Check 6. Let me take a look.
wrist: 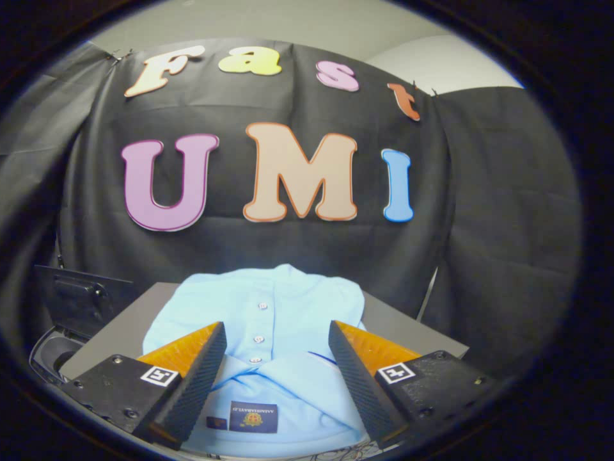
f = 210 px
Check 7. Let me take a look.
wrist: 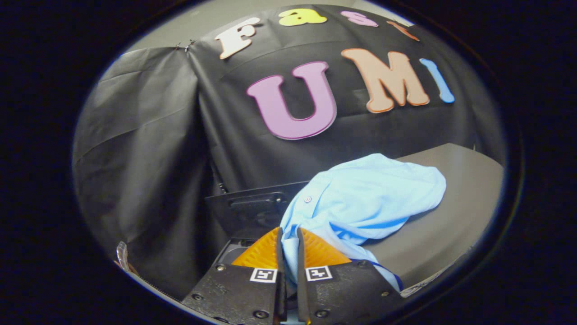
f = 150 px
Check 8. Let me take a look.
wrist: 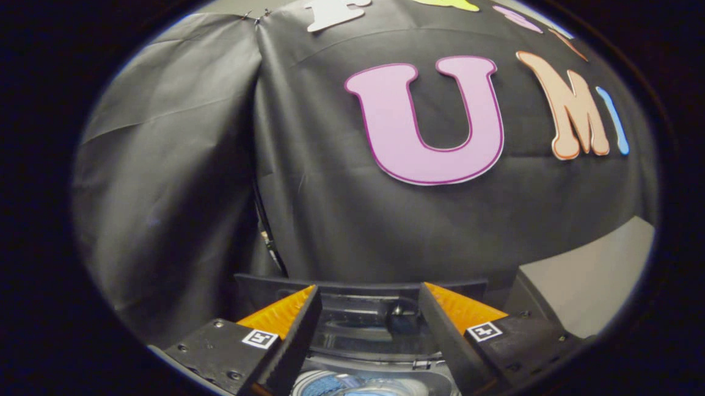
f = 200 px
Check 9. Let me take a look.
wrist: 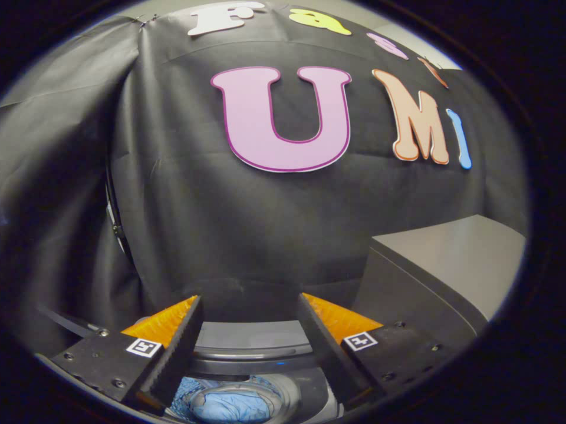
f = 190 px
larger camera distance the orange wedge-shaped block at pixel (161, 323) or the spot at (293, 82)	spot at (293, 82)
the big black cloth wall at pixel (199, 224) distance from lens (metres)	0.39
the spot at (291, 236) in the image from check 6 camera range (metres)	0.57
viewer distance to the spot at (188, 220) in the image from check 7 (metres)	0.40
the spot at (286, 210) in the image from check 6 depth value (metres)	0.55
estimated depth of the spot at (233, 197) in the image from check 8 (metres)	0.37
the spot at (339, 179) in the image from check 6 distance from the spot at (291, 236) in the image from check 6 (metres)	0.23
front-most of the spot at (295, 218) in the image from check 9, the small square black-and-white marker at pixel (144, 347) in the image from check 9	small square black-and-white marker at pixel (144, 347) in the image from check 9
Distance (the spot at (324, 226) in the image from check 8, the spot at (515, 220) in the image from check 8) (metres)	0.39
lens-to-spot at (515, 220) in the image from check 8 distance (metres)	0.29
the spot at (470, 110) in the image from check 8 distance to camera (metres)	0.28
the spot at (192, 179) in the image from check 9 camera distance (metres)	0.37
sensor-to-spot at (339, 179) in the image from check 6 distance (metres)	0.58
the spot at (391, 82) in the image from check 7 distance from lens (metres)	0.34
